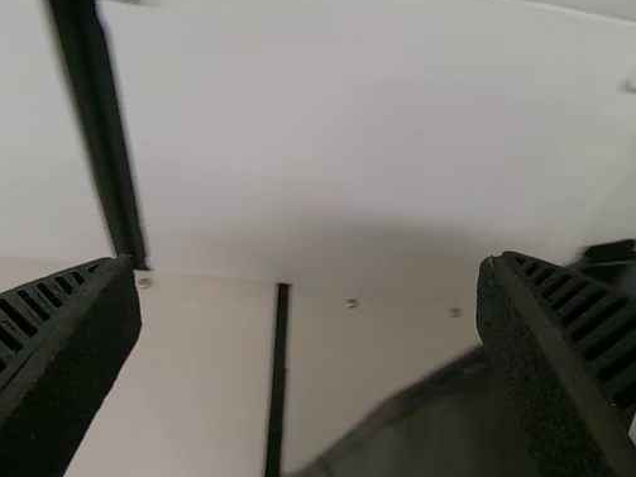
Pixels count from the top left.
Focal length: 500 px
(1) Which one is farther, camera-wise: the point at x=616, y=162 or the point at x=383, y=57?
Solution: the point at x=616, y=162
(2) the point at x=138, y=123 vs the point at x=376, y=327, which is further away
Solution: the point at x=376, y=327
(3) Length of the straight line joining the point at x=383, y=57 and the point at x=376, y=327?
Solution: around 13.6 inches
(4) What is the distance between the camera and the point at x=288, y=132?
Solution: around 17.8 inches
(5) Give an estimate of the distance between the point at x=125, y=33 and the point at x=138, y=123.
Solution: around 3.4 inches
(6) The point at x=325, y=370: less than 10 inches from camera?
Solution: no
